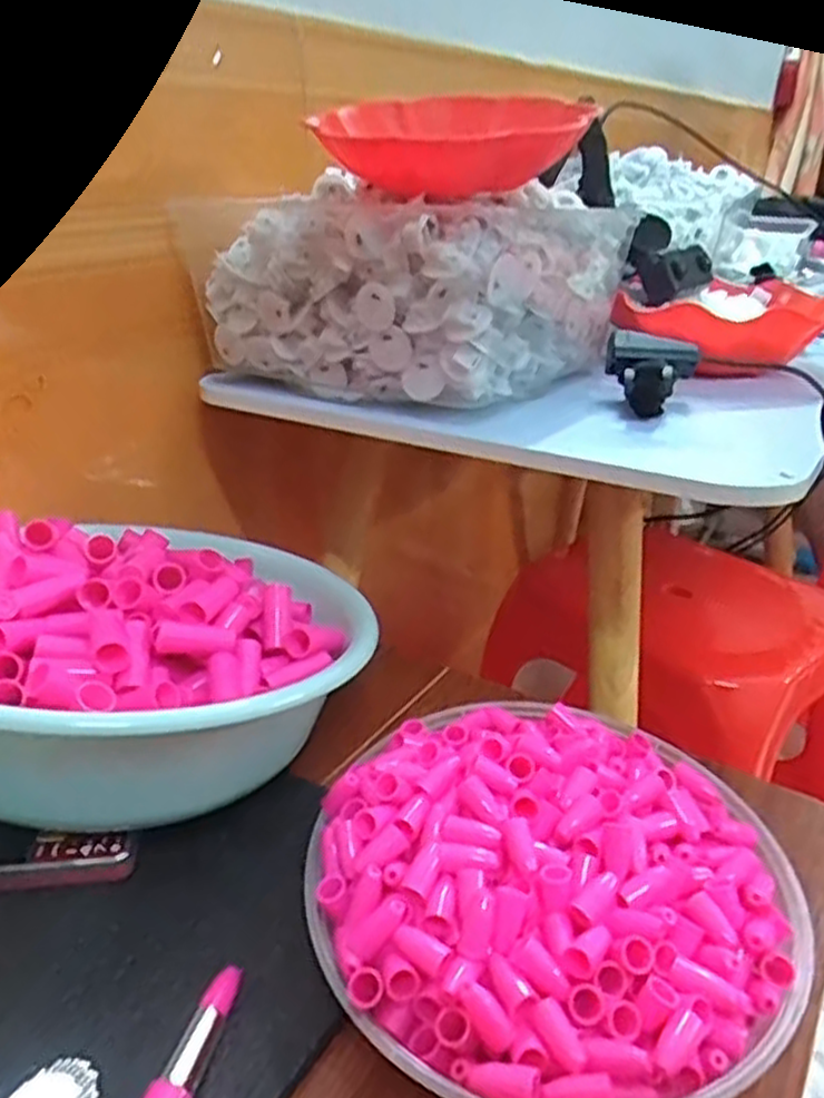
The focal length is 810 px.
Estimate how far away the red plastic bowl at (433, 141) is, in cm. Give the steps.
Opposite edges: (305, 125), (590, 125)
Physical span: about 19.7 cm
Apparent span = 590 - 305 = 285 px
Depth = focal length * physical span / apparent span = 810 * 19.7 / 285 = 56.0 cm
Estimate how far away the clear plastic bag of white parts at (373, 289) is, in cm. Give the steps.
Opposite edges: (171, 227), (625, 260)
Physical span: about 37.6 cm
Apparent span = sqrt((625 - 171)^2 + (260 - 227)^2) = 455 px
Depth = focal length * physical span / apparent span = 810 * 37.6 / 455 = 66.9 cm
